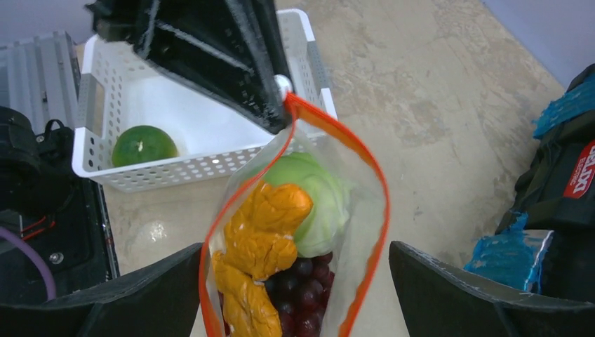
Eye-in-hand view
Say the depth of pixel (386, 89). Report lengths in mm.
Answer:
Its depth is about 480 millimetres.
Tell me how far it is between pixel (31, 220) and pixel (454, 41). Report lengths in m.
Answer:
~0.682 metres
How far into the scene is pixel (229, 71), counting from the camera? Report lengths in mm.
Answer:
It's roughly 159 millimetres from the lens.
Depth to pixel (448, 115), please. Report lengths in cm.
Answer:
I'd estimate 46.3 centimetres.
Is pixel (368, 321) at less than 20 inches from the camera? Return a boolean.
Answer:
true
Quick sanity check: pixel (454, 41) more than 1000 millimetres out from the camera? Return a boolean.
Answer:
false
